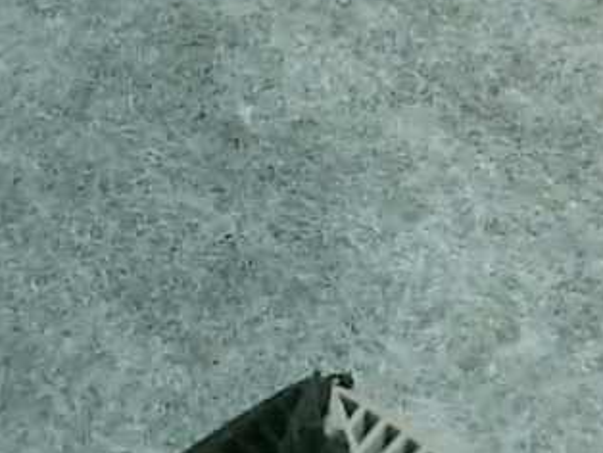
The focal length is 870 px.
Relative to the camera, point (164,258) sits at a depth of 185 millimetres.
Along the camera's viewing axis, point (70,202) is 190 millimetres out.
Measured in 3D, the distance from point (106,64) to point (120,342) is 63 millimetres.
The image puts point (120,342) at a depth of 180 millimetres.
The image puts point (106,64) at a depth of 199 millimetres.
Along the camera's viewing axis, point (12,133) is 195 millimetres out.
